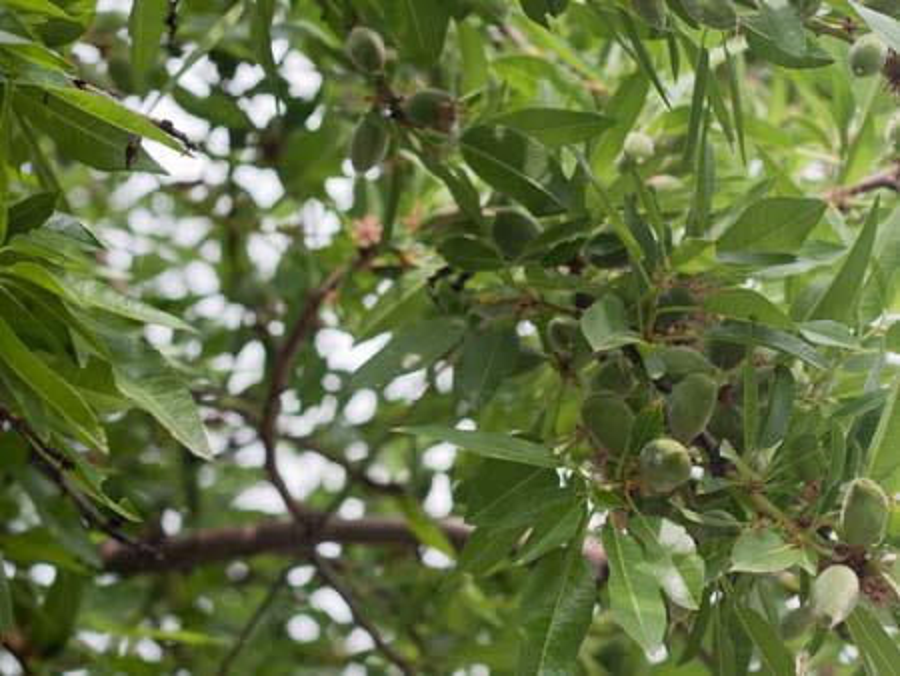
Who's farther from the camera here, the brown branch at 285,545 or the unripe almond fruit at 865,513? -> the brown branch
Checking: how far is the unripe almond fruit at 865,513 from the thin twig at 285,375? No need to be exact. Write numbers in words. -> fifty-one centimetres
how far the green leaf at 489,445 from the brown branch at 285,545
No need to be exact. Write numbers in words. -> forty-nine centimetres
